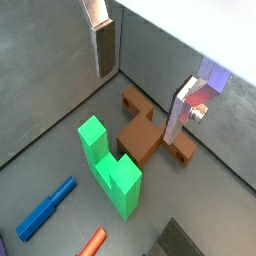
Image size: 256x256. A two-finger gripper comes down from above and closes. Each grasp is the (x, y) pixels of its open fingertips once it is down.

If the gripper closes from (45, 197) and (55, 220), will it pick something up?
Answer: Yes

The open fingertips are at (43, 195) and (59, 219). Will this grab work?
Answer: Yes

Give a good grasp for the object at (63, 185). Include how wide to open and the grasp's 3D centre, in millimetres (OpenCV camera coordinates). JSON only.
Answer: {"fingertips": [[45, 196], [57, 219]], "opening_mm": 40, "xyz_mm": [-126, 101, 266]}

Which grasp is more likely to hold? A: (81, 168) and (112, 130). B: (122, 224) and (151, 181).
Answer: A

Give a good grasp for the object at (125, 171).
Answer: [[100, 201], [129, 153]]

